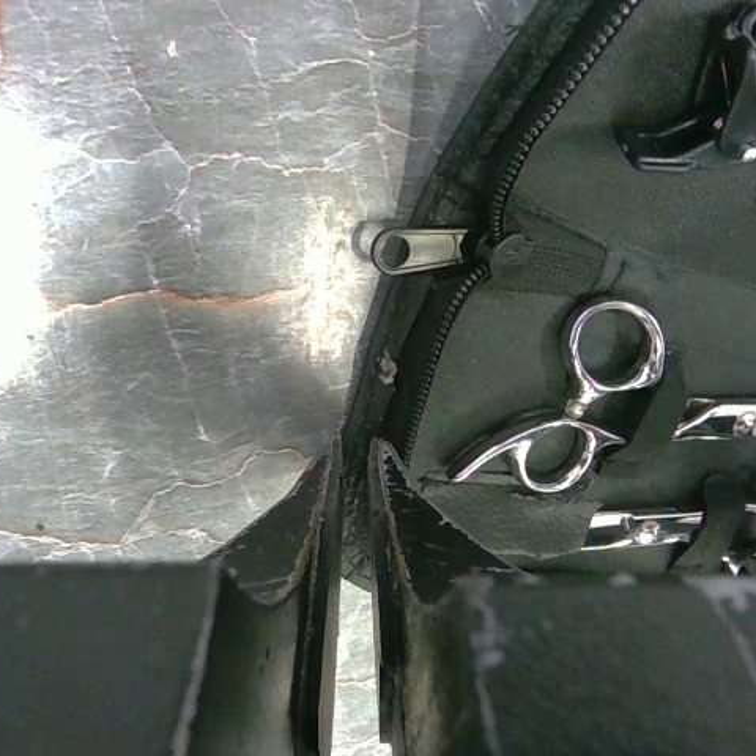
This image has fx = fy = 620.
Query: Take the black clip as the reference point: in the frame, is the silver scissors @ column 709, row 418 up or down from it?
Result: down
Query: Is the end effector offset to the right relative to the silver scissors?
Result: no
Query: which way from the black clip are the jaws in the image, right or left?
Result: left
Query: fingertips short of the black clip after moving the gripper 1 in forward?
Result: yes
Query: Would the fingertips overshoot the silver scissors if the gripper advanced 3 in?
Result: yes
